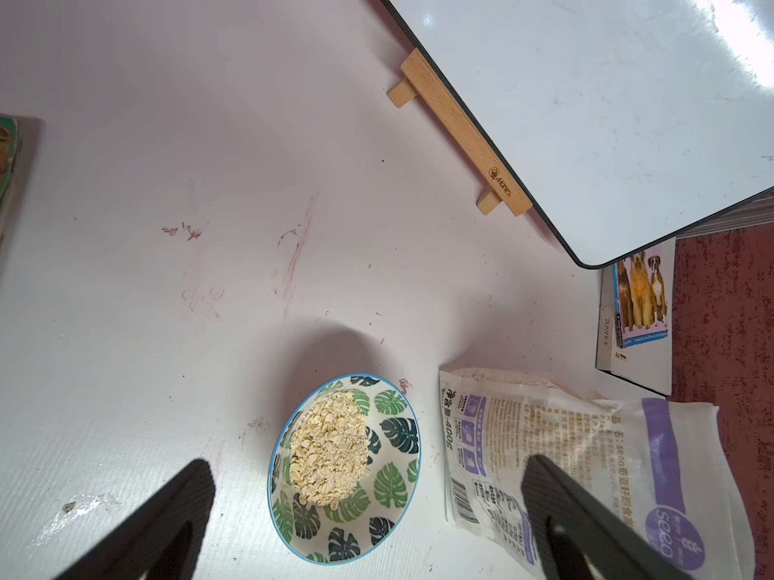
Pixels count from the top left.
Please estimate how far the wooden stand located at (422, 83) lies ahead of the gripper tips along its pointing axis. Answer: It's 29.1 centimetres.
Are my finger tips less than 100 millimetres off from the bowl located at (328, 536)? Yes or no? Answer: No.
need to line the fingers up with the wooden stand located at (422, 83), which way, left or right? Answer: Looks like right.
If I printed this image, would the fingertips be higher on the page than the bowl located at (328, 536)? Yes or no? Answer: Yes.
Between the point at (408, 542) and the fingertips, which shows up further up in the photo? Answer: In the photo, the fingertips appear further up.
